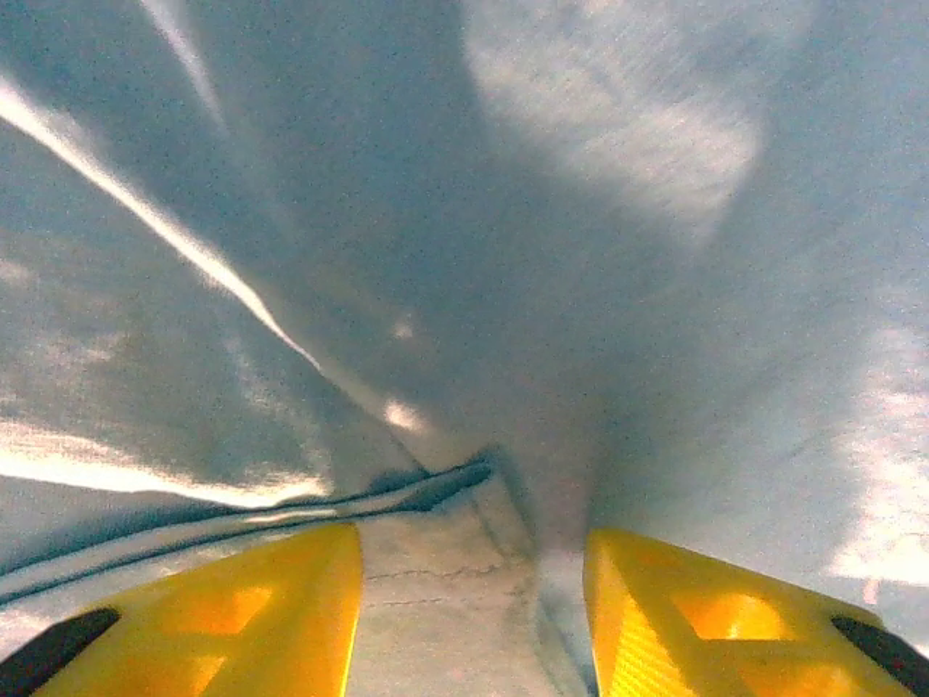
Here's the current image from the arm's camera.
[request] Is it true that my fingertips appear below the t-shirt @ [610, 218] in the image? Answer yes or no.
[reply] yes
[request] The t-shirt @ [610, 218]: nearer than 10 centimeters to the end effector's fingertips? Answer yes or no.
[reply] yes
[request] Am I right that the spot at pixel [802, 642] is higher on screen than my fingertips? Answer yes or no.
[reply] no
